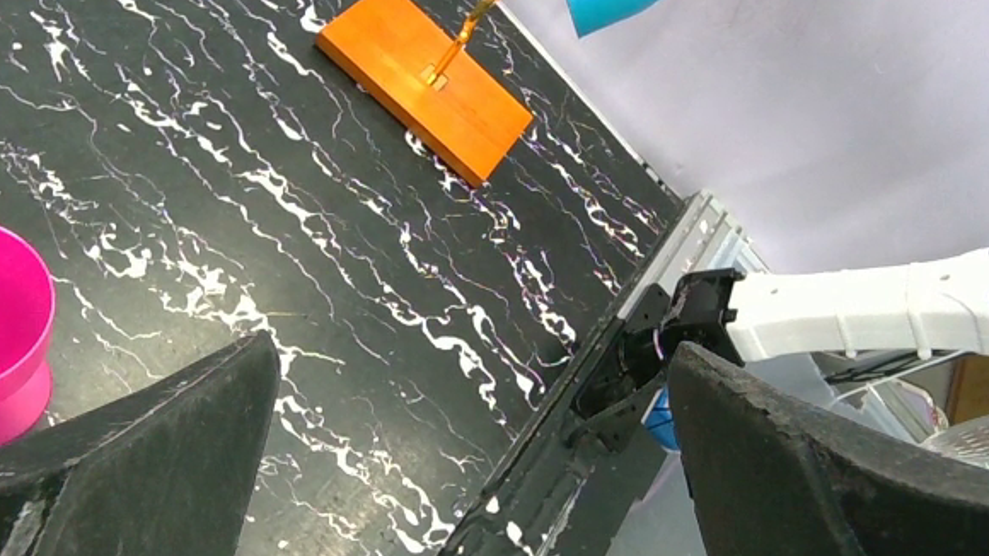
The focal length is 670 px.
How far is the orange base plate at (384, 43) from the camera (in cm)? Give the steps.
Physical span ≈ 20.9 cm
Opposite edges: (349, 9), (504, 154)
Span in the image = sqrt((504 - 349)^2 + (154 - 9)^2) = 212 px
Distance from the camera = focal length * physical span / span in the image = 670 * 20.9 / 212 = 66.1 cm
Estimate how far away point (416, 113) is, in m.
0.649
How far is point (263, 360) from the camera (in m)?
0.140
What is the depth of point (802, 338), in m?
0.534
